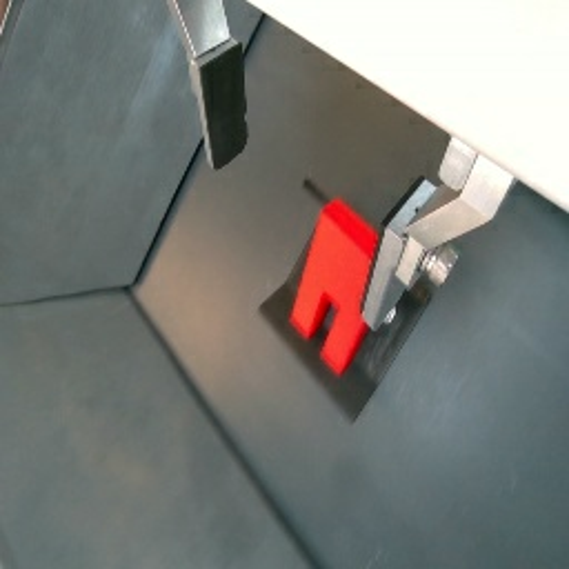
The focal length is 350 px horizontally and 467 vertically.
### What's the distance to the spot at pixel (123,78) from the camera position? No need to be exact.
38 cm

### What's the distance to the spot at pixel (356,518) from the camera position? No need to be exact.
33 cm

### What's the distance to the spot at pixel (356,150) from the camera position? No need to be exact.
34 cm

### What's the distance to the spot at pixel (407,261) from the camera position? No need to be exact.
11 cm

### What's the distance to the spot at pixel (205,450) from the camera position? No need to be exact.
38 cm

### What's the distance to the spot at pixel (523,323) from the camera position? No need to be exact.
28 cm

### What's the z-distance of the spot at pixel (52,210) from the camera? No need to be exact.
41 cm

